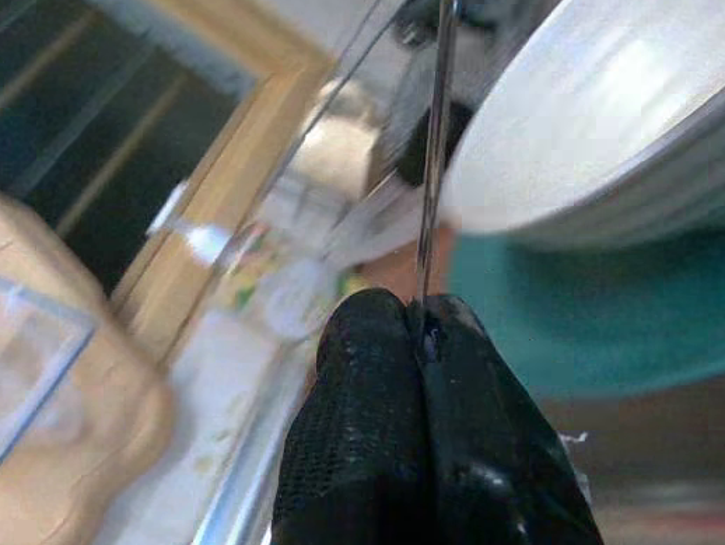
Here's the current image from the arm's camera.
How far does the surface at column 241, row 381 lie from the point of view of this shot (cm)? 50.5 centimeters.
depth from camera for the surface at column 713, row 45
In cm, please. 21.3 centimeters.
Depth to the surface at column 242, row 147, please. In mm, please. 624 millimeters.
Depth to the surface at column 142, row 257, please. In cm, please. 56.8 centimeters.
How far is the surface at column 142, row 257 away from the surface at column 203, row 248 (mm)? 185 millimeters.
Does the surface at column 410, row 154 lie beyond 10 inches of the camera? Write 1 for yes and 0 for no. 1
